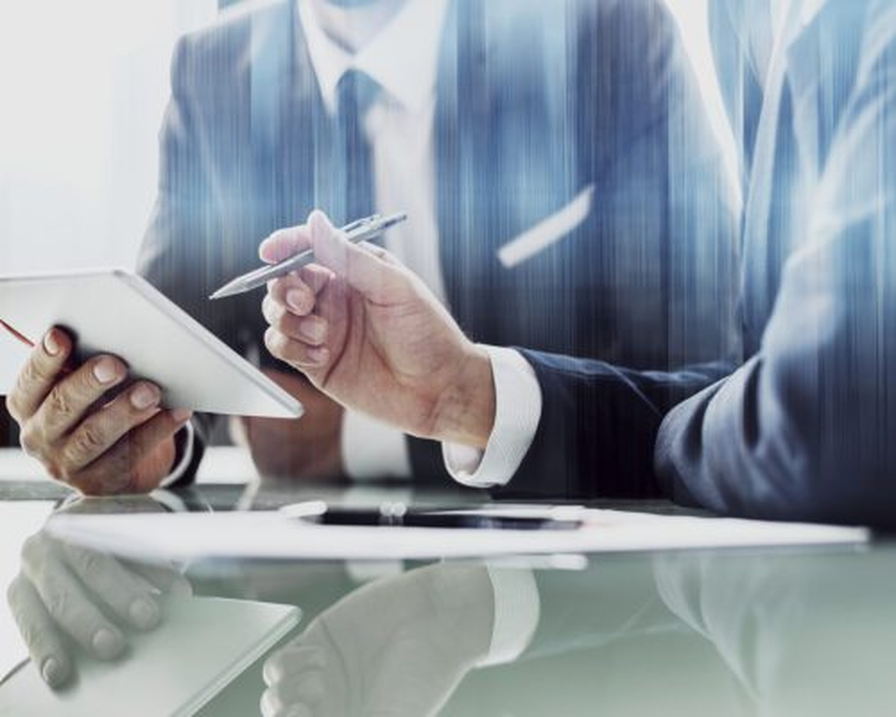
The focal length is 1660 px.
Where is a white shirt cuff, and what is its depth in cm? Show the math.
Location: (506, 425)
Edges: (477, 486), (525, 361)
Size in pixels = sqrt((525 - 477)^2 + (486 - 361)^2) = 134 px
Actual size ≈ 8.5 cm
Depth = focal length * actual size / size in pixels = 1660 * 8.5 / 134 = 105.3 cm
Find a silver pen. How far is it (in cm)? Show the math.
Location: (307, 255)
Edges: (210, 298), (405, 214)
Size in pixels = sqrt((405 - 210)^2 + (298 - 214)^2) = 212 px
Actual size ≈ 13.8 cm
Depth = focal length * actual size / size in pixels = 1660 * 13.8 / 212 = 108.1 cm
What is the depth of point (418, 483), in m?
1.09
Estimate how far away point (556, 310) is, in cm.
108.4
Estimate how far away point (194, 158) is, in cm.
112.3
